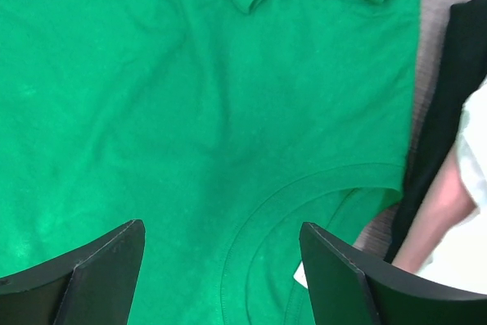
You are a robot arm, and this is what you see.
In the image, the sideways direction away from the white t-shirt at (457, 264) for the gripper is left.
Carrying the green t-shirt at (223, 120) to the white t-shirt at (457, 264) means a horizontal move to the right in the frame.
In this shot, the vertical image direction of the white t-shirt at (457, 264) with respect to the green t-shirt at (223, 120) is down.
